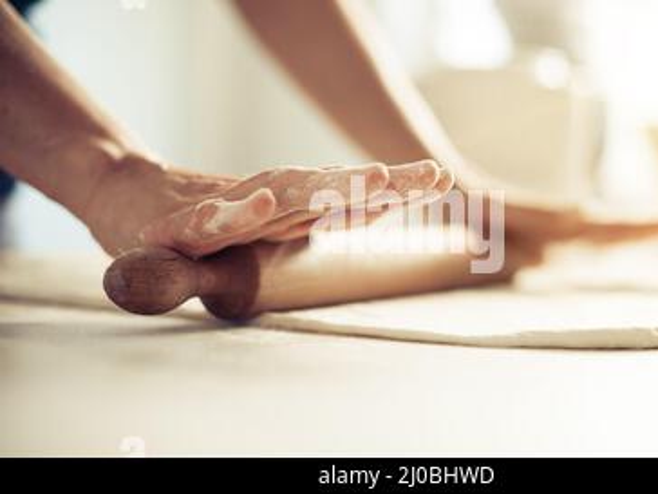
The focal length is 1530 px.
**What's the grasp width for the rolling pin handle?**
A gripper closing on the rolling pin handle needs an opening of about 4 cm.

